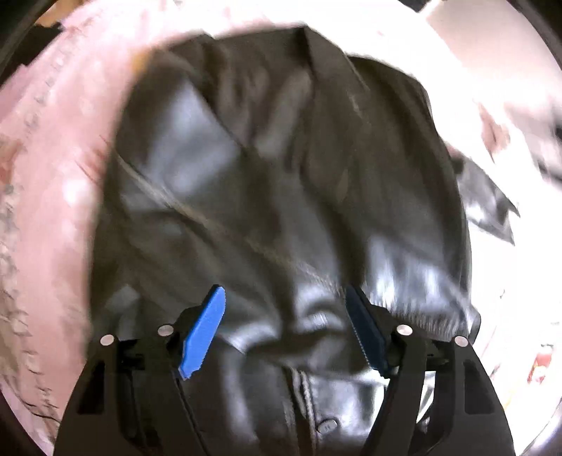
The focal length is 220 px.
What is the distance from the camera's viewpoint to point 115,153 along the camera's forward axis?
0.20m

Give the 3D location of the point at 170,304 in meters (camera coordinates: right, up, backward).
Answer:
(-0.118, -0.073, -0.198)

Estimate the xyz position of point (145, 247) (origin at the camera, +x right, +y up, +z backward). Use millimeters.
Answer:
(-152, -14, -205)

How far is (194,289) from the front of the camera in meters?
0.21

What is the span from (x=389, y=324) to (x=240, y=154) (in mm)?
234

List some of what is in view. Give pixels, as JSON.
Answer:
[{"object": "pink patterned bed sheet", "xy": [53, 175]}, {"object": "snap button", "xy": [326, 427]}, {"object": "black leather jacket", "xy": [281, 183]}]

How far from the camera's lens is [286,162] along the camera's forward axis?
0.25 metres

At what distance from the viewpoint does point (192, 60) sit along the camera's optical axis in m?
0.24

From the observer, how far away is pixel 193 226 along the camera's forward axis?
8.74 inches

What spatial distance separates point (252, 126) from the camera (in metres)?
0.25

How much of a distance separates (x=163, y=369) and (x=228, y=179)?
21.6cm

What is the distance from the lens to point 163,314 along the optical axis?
19.4 centimetres

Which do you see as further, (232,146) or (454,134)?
(454,134)

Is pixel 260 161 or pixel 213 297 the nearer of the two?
pixel 213 297

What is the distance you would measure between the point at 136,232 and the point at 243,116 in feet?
0.63

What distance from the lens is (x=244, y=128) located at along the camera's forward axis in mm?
245

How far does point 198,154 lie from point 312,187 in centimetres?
13.9

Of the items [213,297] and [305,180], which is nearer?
[213,297]
